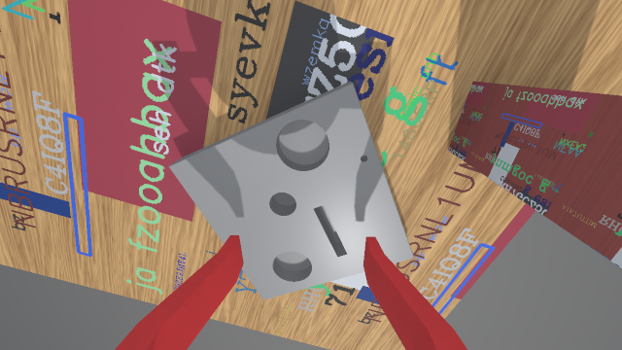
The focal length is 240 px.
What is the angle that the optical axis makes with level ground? roughly 66 deg
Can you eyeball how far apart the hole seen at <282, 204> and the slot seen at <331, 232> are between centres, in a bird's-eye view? roughly 4 cm
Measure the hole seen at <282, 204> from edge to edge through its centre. roughly 2 cm
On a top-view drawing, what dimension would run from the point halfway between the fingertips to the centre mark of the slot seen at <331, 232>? roughly 2 cm
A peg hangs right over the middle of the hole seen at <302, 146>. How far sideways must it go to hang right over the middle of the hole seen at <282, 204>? roughly 5 cm
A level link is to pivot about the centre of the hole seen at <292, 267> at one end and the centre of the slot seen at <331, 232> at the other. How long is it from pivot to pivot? roughly 5 cm
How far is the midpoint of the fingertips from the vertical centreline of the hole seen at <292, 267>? roughly 4 cm
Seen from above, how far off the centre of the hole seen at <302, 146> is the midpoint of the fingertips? roughly 6 cm
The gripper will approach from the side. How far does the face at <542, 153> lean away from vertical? roughly 0 deg
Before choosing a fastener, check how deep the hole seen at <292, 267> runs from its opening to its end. roughly 1 cm
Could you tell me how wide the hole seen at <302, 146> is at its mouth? roughly 3 cm
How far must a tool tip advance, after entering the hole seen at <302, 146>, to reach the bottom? roughly 1 cm
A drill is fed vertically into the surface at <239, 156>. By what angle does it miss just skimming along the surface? roughly 90 deg
